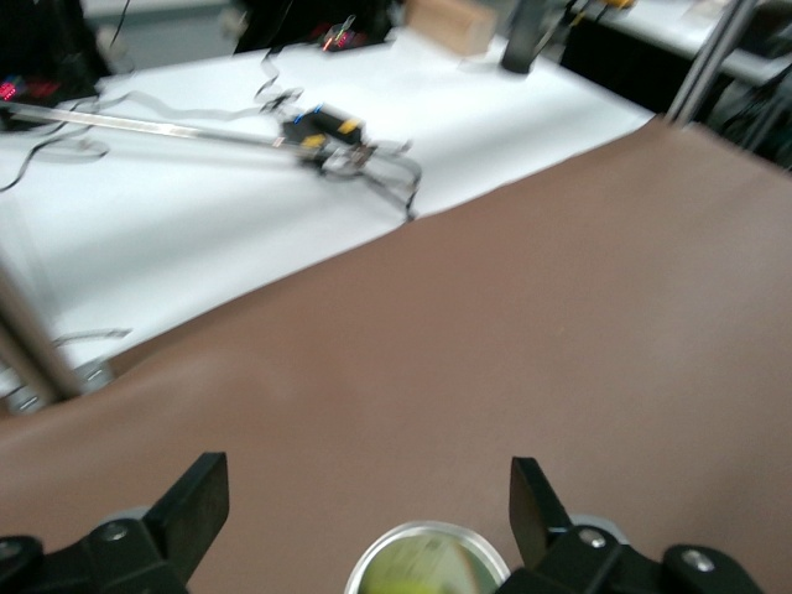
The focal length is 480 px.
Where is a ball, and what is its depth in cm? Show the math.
Pixel: (427, 572)
Edge pixels: (360, 557), (501, 557)
Span in pixels = 501 - 360 = 141 px
Actual span ~ 6.6 cm
Depth = focal length * actual span / span in pixels = 480 * 6.6 / 141 = 22.5 cm
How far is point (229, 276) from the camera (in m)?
0.601
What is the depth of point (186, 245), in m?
0.630
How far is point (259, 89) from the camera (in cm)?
94.5
